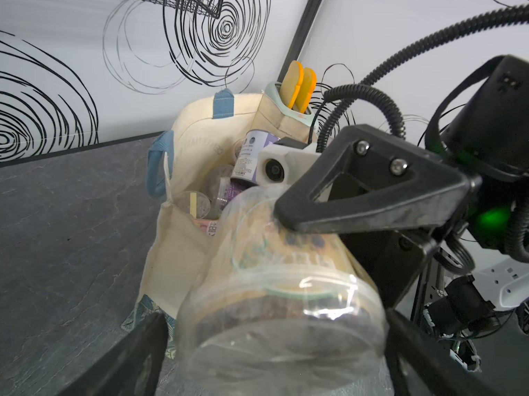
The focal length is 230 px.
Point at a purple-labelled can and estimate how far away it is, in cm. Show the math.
Position in the image: (259, 139)
Edge pixels: (240, 181), (265, 131)
Span in pixels = sqrt((265 - 240)^2 + (181 - 131)^2) = 56 px
Physical span: about 8.5 cm
Distance = focal length * physical span / span in pixels = 230 * 8.5 / 56 = 34.9 cm
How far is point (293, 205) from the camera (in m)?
0.096
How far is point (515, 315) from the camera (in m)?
0.671
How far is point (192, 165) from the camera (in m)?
0.382
